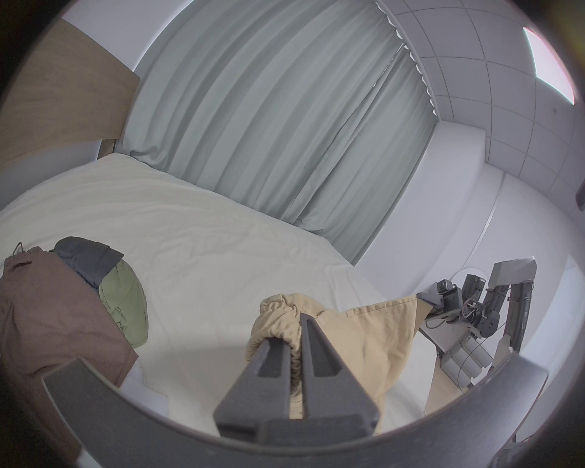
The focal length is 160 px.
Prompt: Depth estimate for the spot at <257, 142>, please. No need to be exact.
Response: approximately 98 cm

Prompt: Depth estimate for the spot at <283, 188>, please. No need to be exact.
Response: approximately 127 cm

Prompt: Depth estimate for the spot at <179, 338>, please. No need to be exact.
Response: approximately 21 cm

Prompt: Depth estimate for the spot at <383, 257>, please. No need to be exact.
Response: approximately 190 cm

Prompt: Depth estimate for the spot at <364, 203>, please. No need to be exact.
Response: approximately 167 cm

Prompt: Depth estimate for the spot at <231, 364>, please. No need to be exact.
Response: approximately 22 cm

